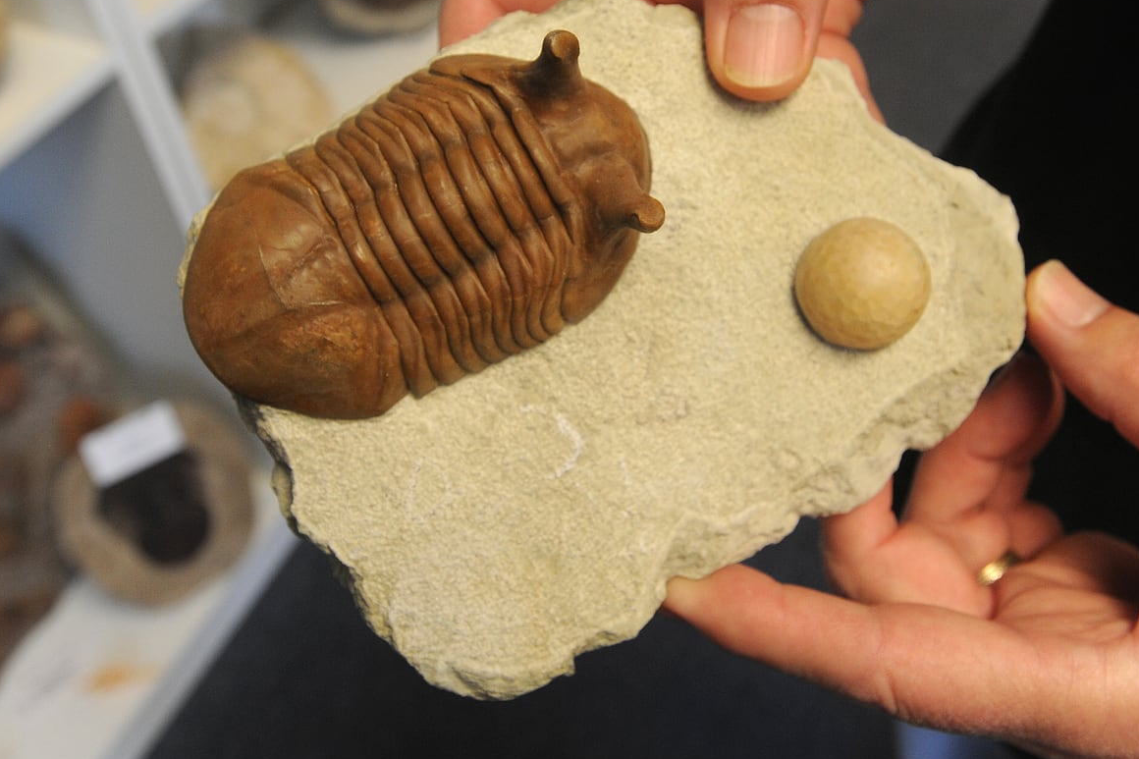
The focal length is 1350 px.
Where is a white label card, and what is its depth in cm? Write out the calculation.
Position in the image: (132, 443)
Endpoints: (87, 466), (179, 419)
Apparent size = √((179 − 87)² + (466 − 419)²) = 103 px
Real size ≈ 3.2 cm
Depth = focal length × real size ÷ apparent size = 1350 × 3.2 ÷ 103 = 41.9 cm
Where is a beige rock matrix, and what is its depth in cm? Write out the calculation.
Position in the image: (656, 380)
Endpoints: (373, 624), (927, 153)
Apparent size = √((927 − 373)² + (624 − 153)²) = 727 px
Real size ≈ 14.0 cm
Depth = focal length × real size ÷ apparent size = 1350 × 14.0 ÷ 727 = 26.0 cm
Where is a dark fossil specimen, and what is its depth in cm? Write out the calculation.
Position in the image: (419, 237)
Endpoints: (197, 350), (640, 129)
Apparent size = √((640 − 197)² + (350 − 129)²) = 495 px
Real size ≈ 8.7 cm
Depth = focal length × real size ÷ apparent size = 1350 × 8.7 ÷ 495 = 23.7 cm
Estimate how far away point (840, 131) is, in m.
0.273
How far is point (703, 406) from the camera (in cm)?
26.0
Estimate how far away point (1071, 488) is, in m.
0.342
